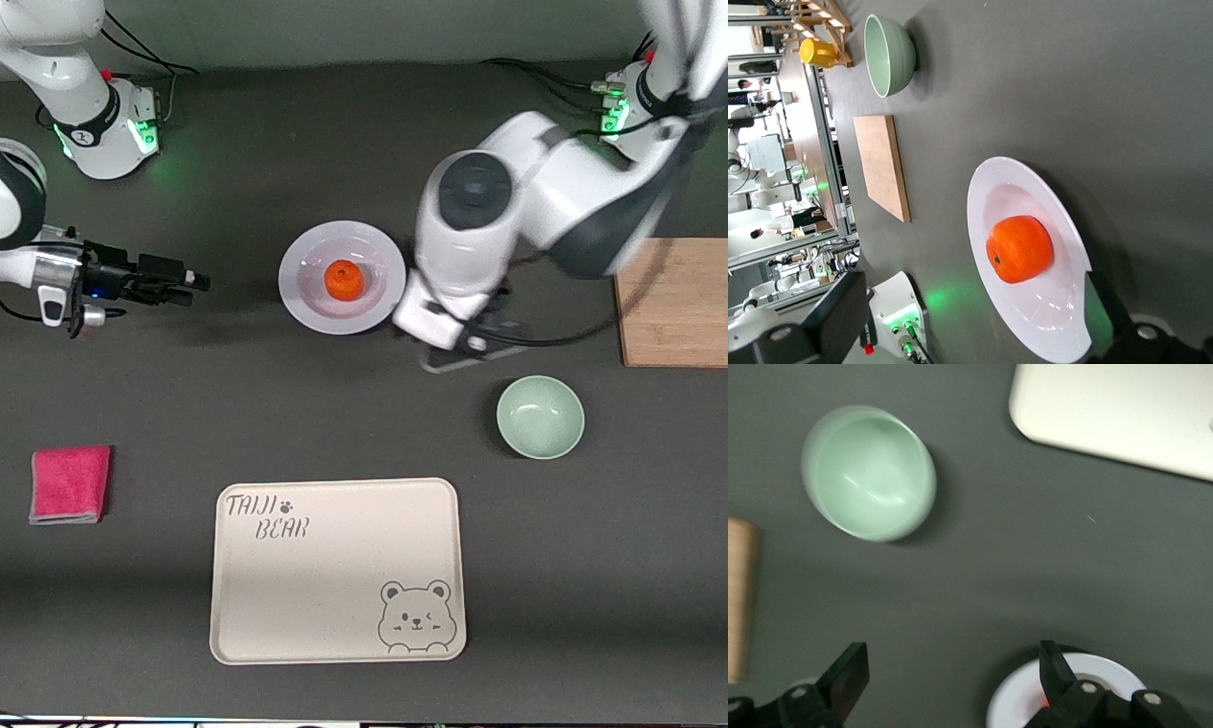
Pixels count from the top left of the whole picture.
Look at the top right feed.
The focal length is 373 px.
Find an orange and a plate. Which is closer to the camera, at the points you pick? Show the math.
Orange: at (1020, 249), depth: about 36.4 cm
Plate: at (999, 180), depth: about 40.8 cm
Depths: 36.4 < 40.8
Answer: orange
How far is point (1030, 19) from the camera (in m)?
0.35
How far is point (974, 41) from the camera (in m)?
0.45
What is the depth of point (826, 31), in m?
1.16
